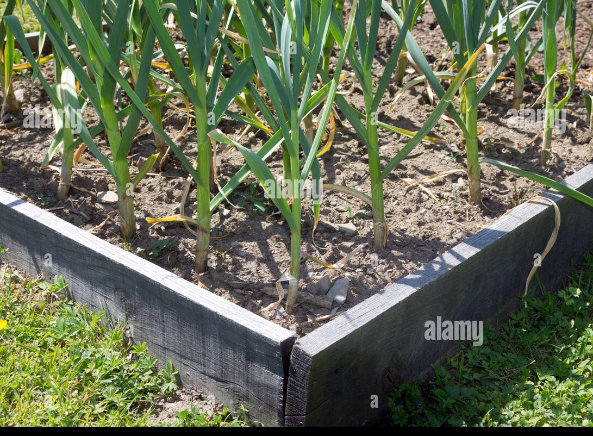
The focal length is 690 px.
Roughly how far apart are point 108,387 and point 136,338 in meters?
0.19

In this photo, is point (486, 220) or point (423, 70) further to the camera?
point (486, 220)

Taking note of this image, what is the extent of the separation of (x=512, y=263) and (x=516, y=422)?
0.52 metres

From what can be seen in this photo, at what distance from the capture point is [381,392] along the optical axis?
189 cm

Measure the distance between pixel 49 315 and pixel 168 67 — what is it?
94cm

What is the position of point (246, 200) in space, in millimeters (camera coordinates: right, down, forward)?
(-176, -62, 2444)

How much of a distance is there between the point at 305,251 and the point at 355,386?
1.79 feet

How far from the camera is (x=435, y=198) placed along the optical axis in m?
2.43

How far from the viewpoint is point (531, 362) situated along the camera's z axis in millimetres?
2081

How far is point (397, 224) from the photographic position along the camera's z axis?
7.67ft

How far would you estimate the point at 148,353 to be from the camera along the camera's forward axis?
202 centimetres

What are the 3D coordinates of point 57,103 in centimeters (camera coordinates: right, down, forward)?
(-77, -37, 224)

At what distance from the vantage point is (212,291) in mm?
2066

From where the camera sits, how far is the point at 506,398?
77.3 inches

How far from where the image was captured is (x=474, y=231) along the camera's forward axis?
7.56ft

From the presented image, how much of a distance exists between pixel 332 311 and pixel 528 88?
1.77 m

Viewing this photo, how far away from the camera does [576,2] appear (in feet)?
13.2

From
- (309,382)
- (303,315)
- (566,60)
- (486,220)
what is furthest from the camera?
(566,60)

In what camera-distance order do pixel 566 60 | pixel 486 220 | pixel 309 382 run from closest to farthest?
pixel 309 382 → pixel 486 220 → pixel 566 60

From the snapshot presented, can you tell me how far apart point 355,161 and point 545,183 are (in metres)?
0.79

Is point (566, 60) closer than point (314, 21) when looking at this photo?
No

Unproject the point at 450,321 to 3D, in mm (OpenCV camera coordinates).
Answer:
(449, 301, 2029)

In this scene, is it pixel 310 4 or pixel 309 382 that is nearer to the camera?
pixel 309 382
